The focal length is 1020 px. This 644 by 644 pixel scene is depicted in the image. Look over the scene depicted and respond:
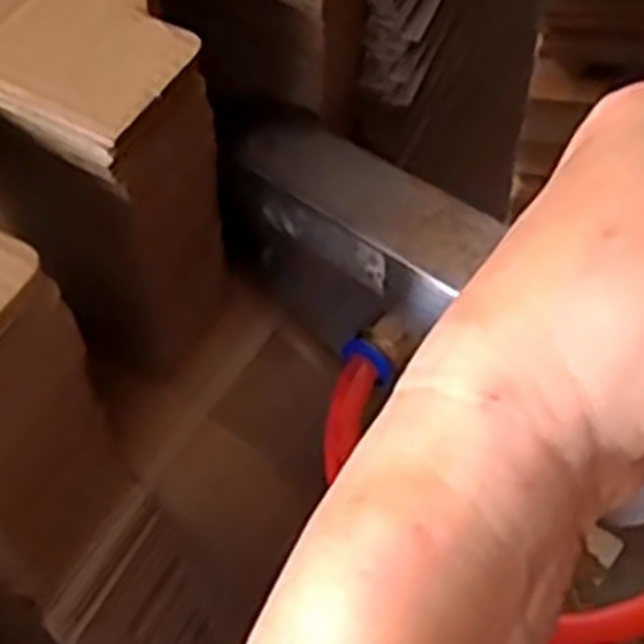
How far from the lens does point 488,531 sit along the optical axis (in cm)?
17.5

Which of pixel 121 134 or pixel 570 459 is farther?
pixel 121 134

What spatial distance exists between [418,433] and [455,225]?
13.1cm

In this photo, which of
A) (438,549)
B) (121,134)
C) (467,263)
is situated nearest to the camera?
(438,549)

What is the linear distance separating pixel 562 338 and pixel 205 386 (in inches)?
7.57

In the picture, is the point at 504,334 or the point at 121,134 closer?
the point at 504,334

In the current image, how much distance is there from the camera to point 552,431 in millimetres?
176

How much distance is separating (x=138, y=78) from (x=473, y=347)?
120 millimetres

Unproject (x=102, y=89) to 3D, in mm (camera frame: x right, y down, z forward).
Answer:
(-54, -57, 252)

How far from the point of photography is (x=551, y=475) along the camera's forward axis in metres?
0.176

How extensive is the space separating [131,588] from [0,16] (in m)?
0.194

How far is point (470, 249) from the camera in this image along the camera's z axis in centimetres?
29.5

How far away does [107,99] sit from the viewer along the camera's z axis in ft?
0.821

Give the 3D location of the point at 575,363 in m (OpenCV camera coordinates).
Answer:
(0.044, 0.007, 0.176)

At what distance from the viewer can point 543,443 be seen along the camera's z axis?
17.5 centimetres

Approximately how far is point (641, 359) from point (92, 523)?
0.200 meters

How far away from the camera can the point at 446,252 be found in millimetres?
295

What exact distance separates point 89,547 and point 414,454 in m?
0.175

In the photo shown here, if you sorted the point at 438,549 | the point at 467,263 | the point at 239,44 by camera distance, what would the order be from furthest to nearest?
the point at 239,44, the point at 467,263, the point at 438,549

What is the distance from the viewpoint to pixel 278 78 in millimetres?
330

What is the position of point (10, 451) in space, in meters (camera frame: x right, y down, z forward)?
(-0.076, 0.032, 0.251)

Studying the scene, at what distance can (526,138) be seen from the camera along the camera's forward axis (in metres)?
1.229

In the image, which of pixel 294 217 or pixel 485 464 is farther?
pixel 294 217
